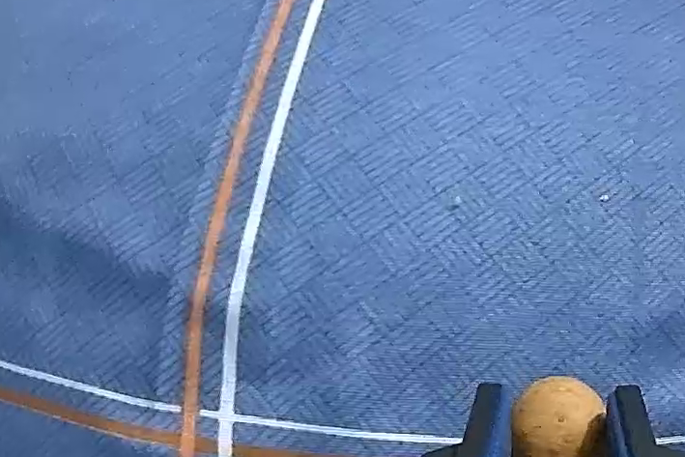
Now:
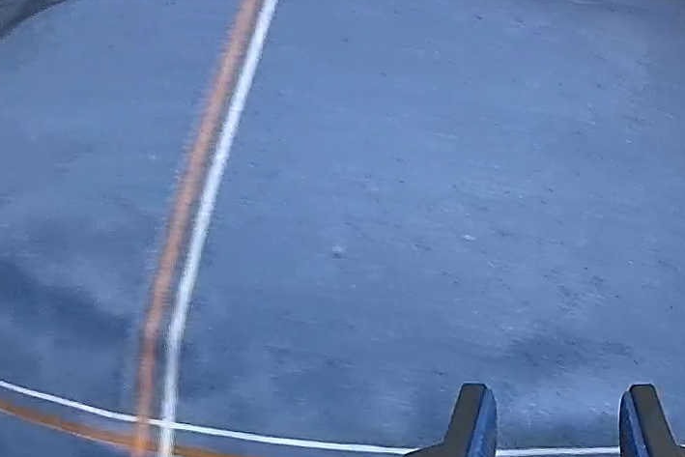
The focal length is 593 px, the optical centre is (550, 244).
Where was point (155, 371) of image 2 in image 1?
[206, 346]
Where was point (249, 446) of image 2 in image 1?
[345, 445]
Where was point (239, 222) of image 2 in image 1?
[323, 156]
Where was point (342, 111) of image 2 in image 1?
[451, 34]
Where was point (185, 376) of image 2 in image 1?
[249, 353]
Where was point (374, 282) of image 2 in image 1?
[500, 242]
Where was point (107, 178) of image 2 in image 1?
[136, 88]
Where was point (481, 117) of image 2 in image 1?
[609, 63]
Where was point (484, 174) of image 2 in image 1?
[617, 127]
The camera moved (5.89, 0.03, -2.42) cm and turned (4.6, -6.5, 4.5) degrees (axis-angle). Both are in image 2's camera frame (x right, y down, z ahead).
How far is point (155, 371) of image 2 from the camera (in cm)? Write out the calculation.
Same point in image 1: (206, 346)
Lens distortion: too large to triangulate
Depth ≈ 15.2 cm
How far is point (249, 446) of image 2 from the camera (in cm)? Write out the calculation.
Same point in image 1: (345, 445)
Lens distortion: too large to triangulate
Depth ≈ 15.1 cm
